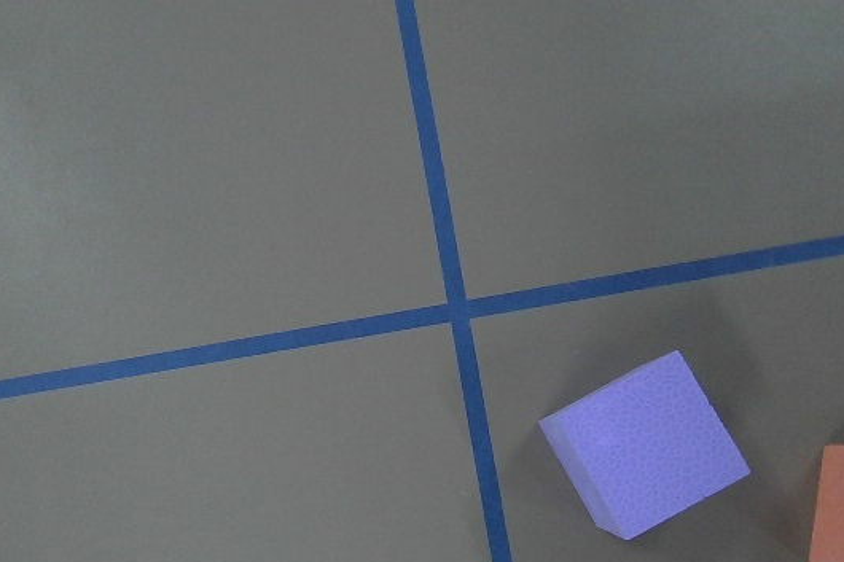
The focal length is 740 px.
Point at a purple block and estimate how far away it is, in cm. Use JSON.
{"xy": [645, 444], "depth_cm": 31.8}
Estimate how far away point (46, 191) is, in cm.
40.9
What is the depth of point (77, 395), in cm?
40.2
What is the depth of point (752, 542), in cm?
37.3
